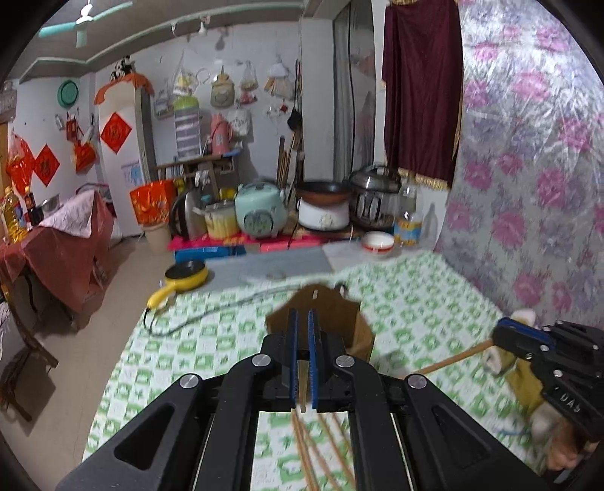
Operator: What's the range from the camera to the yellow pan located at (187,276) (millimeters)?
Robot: 659 millimeters
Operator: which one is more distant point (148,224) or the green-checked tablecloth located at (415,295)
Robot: point (148,224)
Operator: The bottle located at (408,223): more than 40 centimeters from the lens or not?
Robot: yes
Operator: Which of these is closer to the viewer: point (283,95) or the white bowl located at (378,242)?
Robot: the white bowl located at (378,242)
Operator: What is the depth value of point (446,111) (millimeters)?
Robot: 545 millimeters
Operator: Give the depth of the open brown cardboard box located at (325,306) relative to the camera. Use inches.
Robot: 12.9 inches
